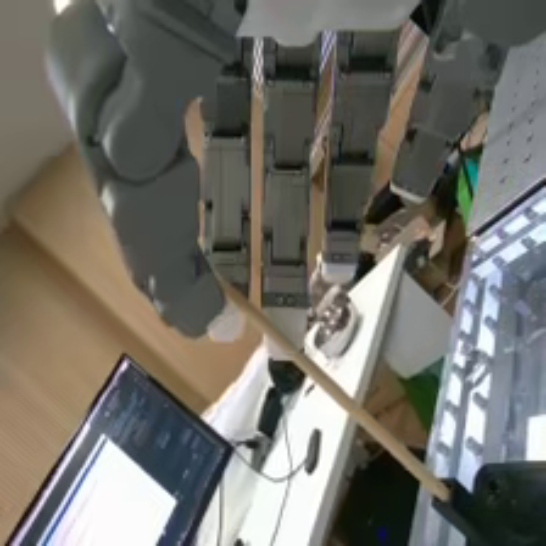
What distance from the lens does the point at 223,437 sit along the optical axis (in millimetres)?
792

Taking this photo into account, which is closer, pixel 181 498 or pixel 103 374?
pixel 181 498

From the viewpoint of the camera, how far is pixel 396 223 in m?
2.352

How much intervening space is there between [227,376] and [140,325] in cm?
69.7

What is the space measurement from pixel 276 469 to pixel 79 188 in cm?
256.2

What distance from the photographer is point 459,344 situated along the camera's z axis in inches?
10.56

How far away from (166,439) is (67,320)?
6.597 feet

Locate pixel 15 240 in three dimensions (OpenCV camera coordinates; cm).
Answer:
(-191.0, -17.6, 242.5)

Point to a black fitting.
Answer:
(493, 500)

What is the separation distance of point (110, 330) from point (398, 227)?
2.146m

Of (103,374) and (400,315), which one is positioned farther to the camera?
(103,374)

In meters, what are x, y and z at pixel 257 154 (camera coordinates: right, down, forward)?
(-0.197, -0.893, 3.381)

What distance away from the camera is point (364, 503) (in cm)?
83.6

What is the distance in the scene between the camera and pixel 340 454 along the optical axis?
1.671 feet

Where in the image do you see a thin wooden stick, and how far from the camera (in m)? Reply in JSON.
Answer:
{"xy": [364, 420], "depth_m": 0.145}

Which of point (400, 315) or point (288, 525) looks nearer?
point (288, 525)

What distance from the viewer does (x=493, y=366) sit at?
0.228m

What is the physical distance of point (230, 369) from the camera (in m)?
2.479

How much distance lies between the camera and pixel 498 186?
33.2cm
